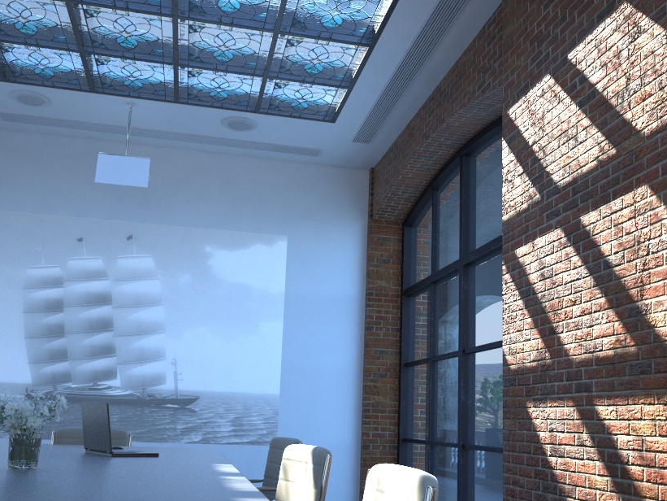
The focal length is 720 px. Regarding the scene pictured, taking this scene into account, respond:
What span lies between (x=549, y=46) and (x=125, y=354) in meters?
5.33

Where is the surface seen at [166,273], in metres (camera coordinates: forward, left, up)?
(7.91, 1.83, -0.26)

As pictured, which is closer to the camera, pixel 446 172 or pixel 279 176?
pixel 446 172

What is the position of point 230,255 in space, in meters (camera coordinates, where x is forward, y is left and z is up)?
(8.11, 1.16, -0.06)

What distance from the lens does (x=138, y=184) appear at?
6.75 m

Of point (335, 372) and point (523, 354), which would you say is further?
point (335, 372)

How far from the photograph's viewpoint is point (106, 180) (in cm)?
670

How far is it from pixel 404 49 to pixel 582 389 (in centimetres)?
334

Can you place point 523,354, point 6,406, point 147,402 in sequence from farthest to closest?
point 147,402, point 523,354, point 6,406

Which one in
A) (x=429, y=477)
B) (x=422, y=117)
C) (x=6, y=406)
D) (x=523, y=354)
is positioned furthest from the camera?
(x=422, y=117)

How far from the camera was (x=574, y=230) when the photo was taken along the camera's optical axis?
3839 millimetres

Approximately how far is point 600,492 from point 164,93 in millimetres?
5279

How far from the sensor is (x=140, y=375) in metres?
7.62

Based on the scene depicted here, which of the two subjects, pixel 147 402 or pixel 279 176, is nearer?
pixel 147 402

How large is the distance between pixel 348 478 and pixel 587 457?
471 cm

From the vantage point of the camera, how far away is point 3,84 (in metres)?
6.85

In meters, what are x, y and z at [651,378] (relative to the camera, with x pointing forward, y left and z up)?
(3.08, -1.38, -0.56)

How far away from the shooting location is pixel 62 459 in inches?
133

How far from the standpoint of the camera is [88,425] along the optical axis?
396 cm

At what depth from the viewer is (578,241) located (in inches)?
150

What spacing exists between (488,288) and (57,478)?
14.2ft

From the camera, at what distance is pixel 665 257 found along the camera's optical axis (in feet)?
10.1

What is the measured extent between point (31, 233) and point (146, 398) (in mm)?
2136
